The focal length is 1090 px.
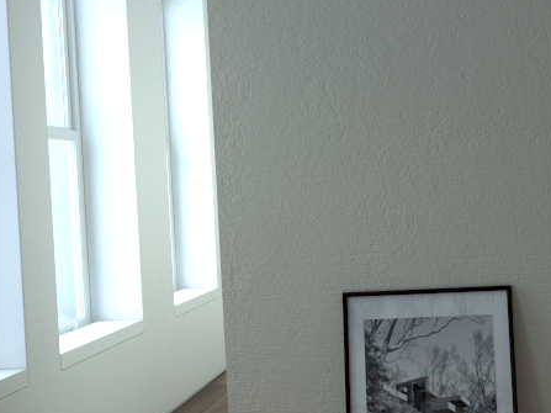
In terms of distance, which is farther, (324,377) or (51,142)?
(51,142)

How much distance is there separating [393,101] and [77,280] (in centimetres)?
291

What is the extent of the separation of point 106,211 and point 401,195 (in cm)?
283

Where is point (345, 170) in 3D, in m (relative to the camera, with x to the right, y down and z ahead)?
(0.29, -0.15, 4.54)

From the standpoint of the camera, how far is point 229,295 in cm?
464

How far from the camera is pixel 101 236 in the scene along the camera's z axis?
689 cm

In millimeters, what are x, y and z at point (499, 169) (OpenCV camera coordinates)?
(922, -152, 4434)

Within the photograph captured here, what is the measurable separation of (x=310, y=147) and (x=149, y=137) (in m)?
2.77

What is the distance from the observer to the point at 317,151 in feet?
15.0

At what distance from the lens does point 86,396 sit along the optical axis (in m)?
5.82

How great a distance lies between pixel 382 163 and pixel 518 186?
0.57 meters

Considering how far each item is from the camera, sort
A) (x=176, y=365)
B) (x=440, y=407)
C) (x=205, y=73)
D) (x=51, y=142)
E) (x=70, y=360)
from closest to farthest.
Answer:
(x=440, y=407), (x=70, y=360), (x=51, y=142), (x=176, y=365), (x=205, y=73)

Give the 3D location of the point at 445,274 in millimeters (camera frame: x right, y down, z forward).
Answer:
(703, 281, 4479)

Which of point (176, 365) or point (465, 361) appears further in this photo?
point (176, 365)

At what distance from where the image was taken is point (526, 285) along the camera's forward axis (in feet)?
14.5

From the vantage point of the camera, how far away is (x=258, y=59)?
460cm

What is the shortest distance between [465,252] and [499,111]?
60cm

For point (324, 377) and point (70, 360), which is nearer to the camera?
point (324, 377)

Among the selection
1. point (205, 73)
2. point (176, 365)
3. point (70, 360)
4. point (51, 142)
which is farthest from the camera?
point (205, 73)

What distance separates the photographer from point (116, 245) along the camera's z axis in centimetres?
687

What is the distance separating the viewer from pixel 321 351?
180 inches

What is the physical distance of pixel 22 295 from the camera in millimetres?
5103

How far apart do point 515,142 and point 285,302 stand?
1.17m
